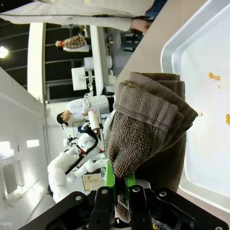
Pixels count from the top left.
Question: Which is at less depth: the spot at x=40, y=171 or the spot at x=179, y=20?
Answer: The spot at x=179, y=20

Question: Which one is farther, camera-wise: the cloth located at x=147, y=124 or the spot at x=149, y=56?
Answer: The spot at x=149, y=56

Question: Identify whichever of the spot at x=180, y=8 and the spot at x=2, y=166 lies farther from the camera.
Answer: The spot at x=2, y=166

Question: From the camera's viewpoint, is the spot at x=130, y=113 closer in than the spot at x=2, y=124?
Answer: Yes

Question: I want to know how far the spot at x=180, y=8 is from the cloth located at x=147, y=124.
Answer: 36.4 cm

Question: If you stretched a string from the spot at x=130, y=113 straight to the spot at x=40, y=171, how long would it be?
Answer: 513.9 cm

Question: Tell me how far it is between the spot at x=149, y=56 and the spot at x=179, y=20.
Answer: 21.0 cm

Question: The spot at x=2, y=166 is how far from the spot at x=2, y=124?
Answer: 79.6 cm

